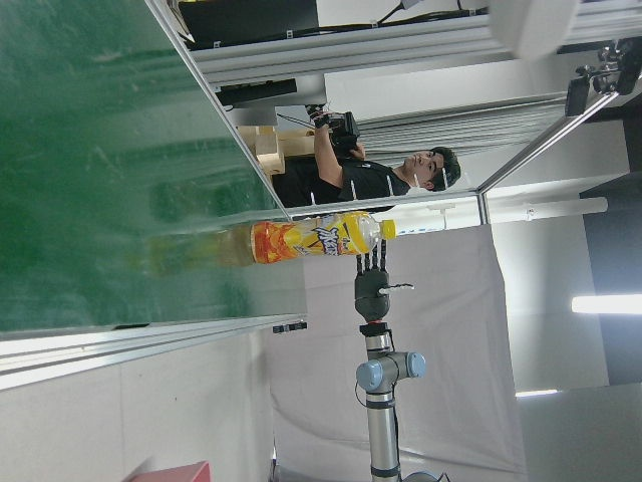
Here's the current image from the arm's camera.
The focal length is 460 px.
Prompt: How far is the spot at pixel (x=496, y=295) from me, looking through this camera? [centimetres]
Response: 181 cm

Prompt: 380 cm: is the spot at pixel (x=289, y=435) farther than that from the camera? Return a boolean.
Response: false

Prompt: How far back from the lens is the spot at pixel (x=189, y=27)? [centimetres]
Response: 113 cm

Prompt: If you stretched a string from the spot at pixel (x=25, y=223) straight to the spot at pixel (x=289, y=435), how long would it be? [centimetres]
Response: 174 cm

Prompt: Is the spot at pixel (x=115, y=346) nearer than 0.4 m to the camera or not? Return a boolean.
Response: true

